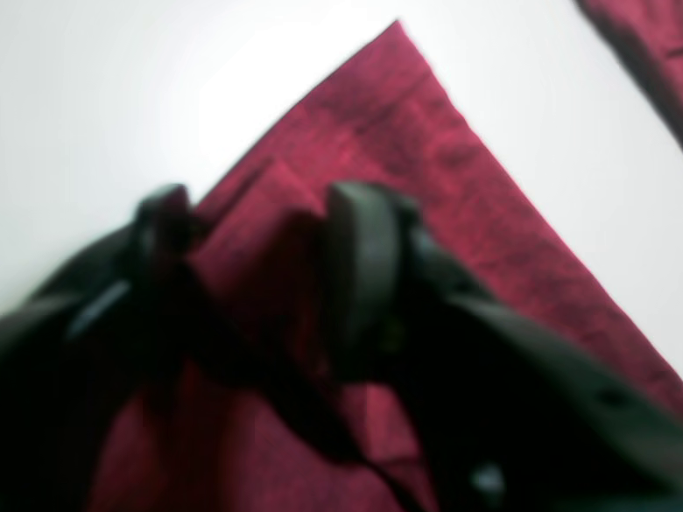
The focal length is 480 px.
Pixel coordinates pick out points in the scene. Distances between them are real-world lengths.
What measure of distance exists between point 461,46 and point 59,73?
0.146m

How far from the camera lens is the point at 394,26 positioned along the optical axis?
6.91 inches

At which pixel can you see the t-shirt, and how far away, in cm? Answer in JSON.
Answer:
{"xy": [442, 174], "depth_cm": 16.4}

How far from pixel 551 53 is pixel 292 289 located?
16.4cm

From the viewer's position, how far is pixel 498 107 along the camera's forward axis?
0.198 m

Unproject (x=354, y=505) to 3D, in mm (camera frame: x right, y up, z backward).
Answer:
(3, -70, -137)

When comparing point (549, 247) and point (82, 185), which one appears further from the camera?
point (549, 247)

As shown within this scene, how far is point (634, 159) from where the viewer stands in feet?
0.772

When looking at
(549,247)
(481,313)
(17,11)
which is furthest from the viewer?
(549,247)

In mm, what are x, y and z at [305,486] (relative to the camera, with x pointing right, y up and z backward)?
(-10, -63, -131)

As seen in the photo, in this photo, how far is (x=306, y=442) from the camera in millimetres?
131

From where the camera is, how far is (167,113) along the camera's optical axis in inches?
5.29

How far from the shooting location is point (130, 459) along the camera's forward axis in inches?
4.35

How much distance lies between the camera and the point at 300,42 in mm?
158

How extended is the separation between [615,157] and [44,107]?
22.8cm

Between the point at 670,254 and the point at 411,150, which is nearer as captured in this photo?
the point at 411,150

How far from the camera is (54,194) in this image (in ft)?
0.385
